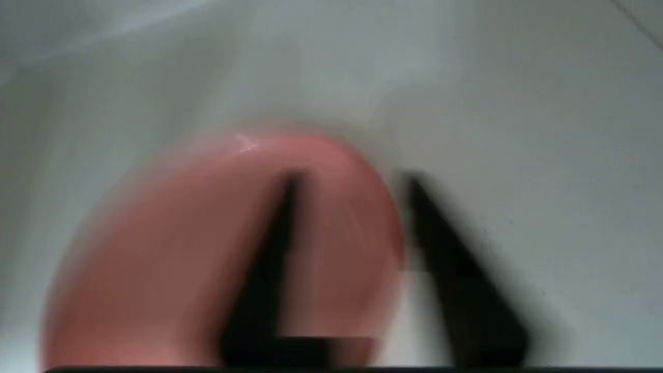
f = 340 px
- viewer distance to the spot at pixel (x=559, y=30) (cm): 19.6
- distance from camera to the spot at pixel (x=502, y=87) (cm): 19.4
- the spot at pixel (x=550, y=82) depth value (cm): 18.7
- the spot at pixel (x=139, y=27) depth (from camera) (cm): 41.8
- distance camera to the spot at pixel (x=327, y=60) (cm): 25.6
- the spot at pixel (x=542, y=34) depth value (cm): 19.9
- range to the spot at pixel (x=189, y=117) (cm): 27.9
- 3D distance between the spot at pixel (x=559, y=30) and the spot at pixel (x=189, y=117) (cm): 27.1
